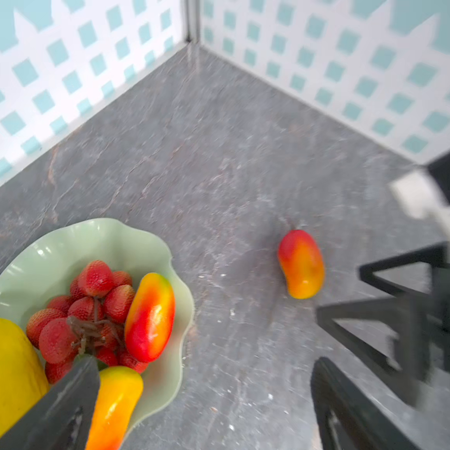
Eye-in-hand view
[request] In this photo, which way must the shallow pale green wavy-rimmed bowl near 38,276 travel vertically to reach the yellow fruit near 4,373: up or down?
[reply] down
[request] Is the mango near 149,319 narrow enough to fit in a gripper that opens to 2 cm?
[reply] No.
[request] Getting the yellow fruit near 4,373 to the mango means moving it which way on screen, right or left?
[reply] right
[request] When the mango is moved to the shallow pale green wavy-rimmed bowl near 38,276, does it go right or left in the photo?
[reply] left
